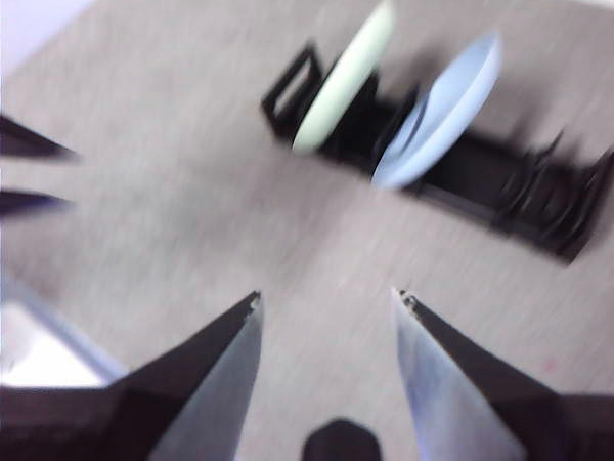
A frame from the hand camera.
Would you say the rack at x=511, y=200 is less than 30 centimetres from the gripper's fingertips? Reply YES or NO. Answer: NO
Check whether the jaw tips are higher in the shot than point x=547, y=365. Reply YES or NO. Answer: YES
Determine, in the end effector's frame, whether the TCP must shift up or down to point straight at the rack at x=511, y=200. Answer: down
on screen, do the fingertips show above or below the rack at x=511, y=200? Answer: below
